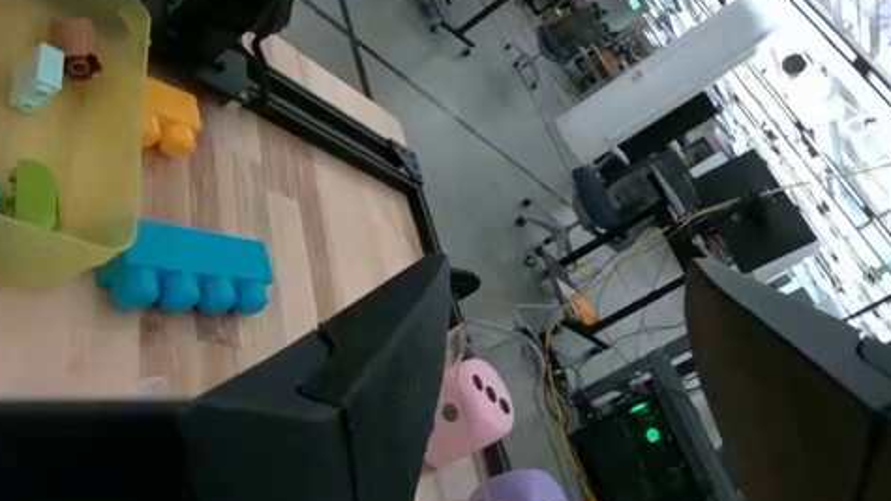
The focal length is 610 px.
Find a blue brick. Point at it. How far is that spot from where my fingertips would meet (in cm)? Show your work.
Where the fingertips would meet: pixel (571, 281), depth: about 10.9 cm
Blue brick: pixel (188, 269), depth: about 43.8 cm
Forward = object depth - fingertip depth = 43.8 - 10.9 = 32.9 cm
Right of the fingertips: about -24.4 cm
Down from the fingertips: about 4.8 cm
Distance = sqrt(forward^2 + right^2 + down^2) = sqrt(32.9^2 + (-24.4)^2 + 4.8^2) = 41.2 cm
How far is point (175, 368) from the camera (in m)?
0.423
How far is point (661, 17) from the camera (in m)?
5.385
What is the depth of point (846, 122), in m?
4.833
